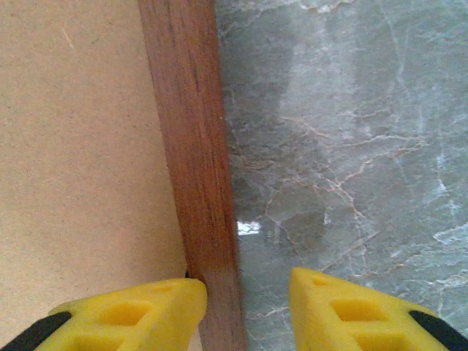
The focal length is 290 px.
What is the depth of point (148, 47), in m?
0.065
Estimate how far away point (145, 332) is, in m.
0.057
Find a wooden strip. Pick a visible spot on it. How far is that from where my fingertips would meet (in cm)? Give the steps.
Where the fingertips would meet: at (238, 280), depth ≈ 9.3 cm
Wooden strip: at (179, 27), depth ≈ 6.3 cm
Forward = object depth − fingertip depth = 6.3 − 9.3 = -3.0 cm
Right of the fingertips ≈ -1.3 cm
Down from the fingertips ≈ -6.7 cm
Distance = √(forward² + right² + down²) = √((-3.0)² + (-1.3)² + (-6.7)²) = 7.5 cm
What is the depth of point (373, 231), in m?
0.099
